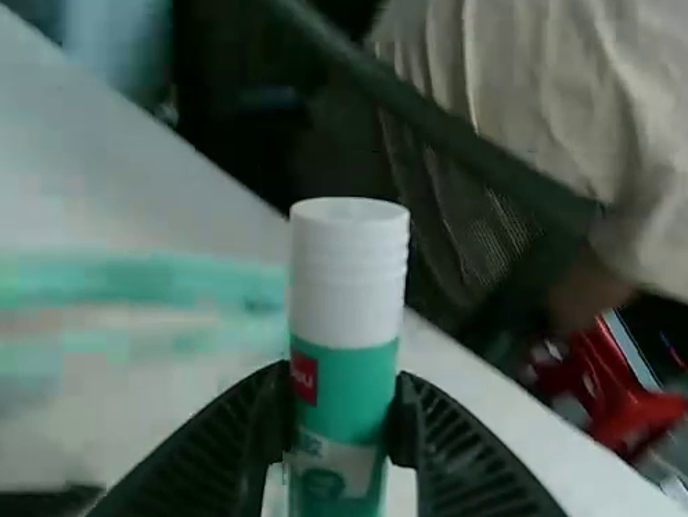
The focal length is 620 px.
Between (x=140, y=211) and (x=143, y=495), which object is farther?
(x=140, y=211)

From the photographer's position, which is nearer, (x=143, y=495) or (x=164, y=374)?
(x=143, y=495)

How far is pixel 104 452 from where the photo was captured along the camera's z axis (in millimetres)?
338

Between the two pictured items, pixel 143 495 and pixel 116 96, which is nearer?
pixel 143 495

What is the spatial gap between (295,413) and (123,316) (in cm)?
29.8

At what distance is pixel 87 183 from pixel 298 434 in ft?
1.231

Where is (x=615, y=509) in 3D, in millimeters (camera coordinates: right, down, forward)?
(208, 192, 466)

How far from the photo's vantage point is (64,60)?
1.692 ft

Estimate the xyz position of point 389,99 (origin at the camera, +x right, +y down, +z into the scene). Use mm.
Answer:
(32, -111, 441)

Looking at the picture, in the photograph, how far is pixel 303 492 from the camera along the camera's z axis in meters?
0.130

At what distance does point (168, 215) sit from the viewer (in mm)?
462

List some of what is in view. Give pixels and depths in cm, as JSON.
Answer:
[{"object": "glue stick", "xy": [344, 384], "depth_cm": 12.2}, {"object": "mint pouch", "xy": [116, 313], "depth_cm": 39.4}]

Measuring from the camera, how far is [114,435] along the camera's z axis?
0.346m

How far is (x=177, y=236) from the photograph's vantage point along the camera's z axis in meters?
0.454

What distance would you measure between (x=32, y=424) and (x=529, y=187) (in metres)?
0.340

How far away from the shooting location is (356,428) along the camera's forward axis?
125mm

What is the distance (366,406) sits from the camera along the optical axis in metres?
0.125

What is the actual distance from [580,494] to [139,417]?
325 millimetres
